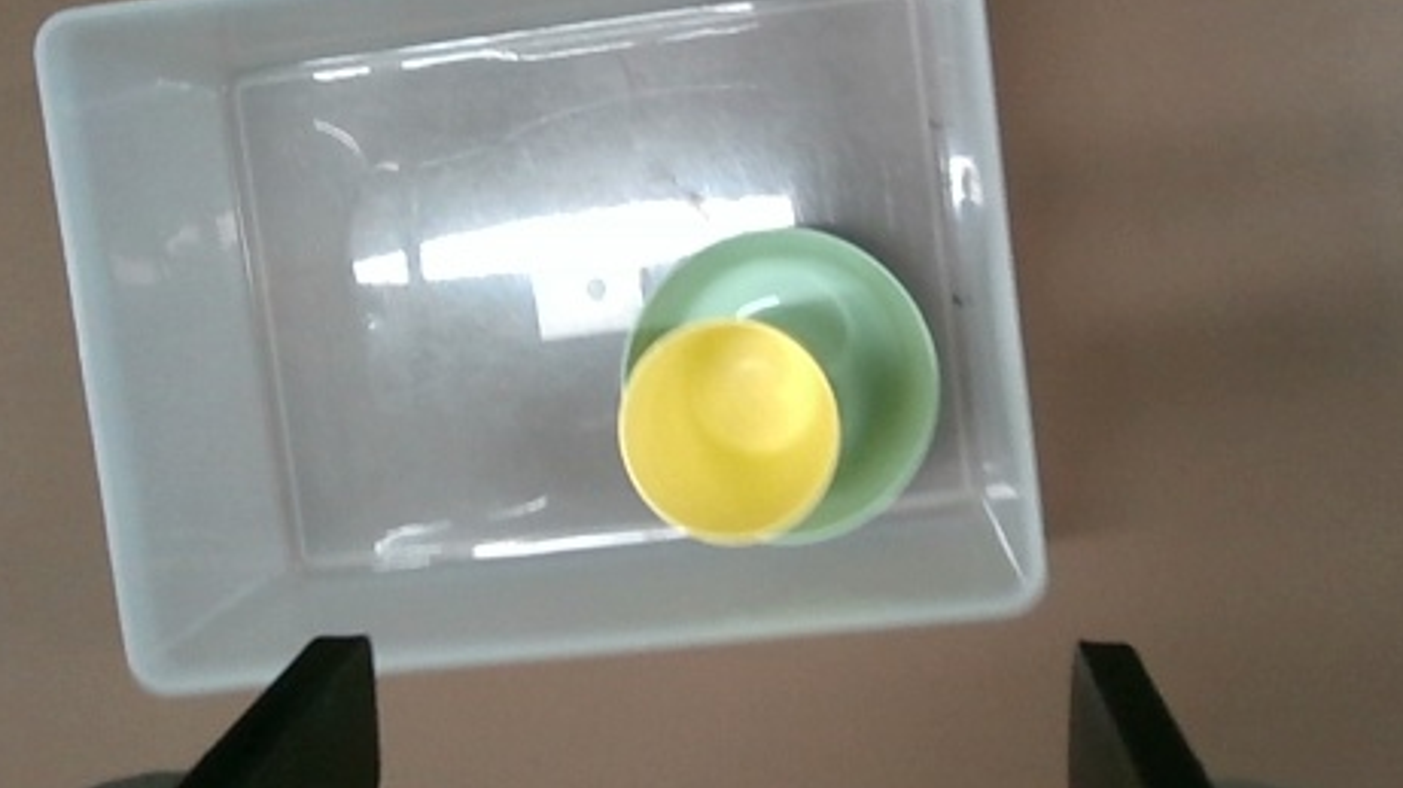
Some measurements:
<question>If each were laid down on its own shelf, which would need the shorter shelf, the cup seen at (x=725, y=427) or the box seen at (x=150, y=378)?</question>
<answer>the cup</answer>
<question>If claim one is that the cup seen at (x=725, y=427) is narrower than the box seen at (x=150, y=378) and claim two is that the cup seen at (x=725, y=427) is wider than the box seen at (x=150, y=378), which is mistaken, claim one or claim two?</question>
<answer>claim two</answer>
